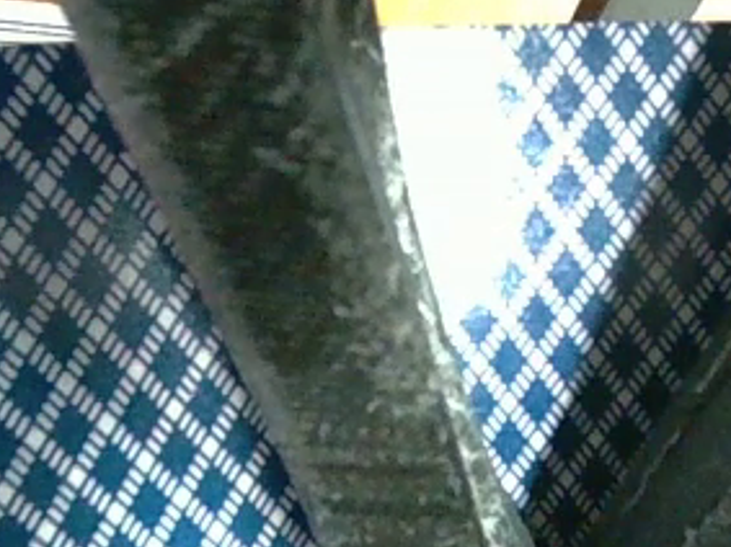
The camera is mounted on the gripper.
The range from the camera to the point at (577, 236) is seven centimetres.
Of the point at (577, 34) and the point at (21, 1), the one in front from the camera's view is the point at (577, 34).
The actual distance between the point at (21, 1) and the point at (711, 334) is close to twenty centimetres.
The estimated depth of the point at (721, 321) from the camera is seven centimetres.
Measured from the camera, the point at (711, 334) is seven centimetres away.
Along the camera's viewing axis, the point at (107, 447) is six centimetres out.
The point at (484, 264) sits seven centimetres from the camera.
